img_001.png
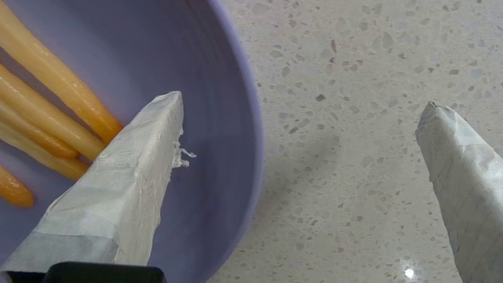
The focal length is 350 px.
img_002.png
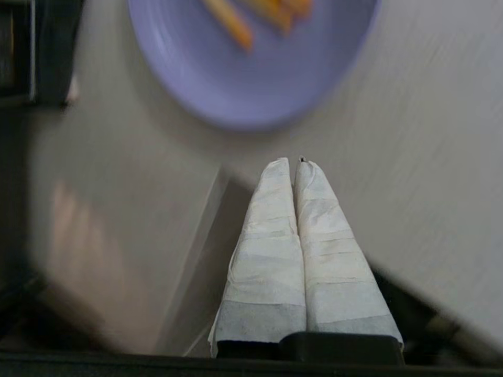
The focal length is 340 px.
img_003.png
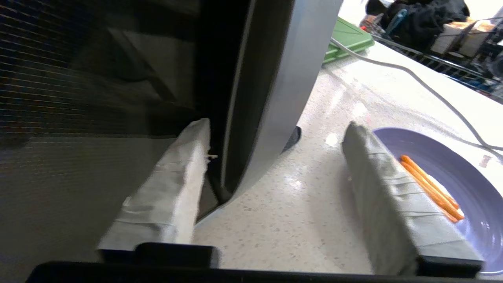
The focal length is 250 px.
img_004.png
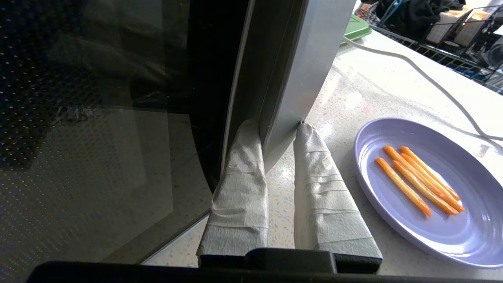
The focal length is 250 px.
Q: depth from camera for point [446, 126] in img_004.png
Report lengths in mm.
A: 426mm.
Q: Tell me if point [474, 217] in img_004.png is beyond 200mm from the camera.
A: Yes.
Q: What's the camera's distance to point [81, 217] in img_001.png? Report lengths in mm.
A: 76mm.
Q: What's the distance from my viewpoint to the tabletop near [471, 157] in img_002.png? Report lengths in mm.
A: 226mm.
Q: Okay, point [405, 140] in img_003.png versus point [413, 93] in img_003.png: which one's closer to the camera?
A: Point [405, 140] in img_003.png.
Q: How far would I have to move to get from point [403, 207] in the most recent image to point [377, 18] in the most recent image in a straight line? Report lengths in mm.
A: 1068mm.
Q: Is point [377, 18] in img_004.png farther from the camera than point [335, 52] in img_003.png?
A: Yes.
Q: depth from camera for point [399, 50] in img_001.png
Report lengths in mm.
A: 129mm.
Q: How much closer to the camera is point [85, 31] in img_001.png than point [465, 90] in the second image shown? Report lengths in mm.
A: 88mm.
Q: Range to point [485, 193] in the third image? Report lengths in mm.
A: 327mm.
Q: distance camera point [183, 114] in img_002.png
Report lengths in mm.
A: 309mm.
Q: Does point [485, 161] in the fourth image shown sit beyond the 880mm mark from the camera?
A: No.
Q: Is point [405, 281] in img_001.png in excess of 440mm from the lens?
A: No.
